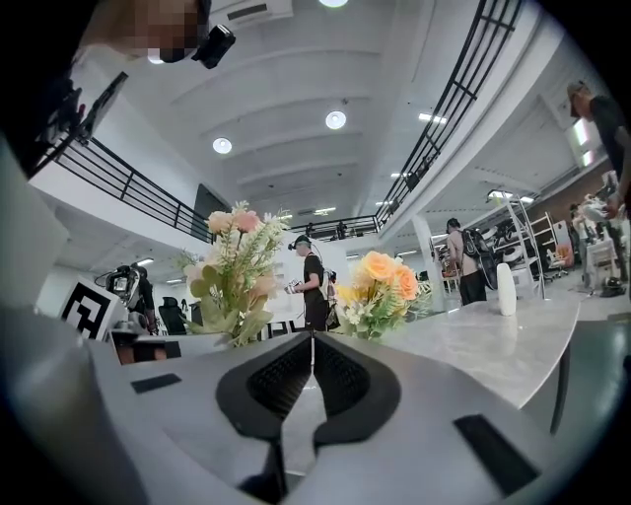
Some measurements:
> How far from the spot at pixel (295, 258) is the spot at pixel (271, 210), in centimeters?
About 459.2 centimeters, straight-line.
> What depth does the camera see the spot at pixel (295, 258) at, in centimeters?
385.6 centimeters.
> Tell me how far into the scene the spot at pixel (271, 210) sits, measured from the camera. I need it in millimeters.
The camera is 7333 millimeters from the spot at pixel (271, 210).
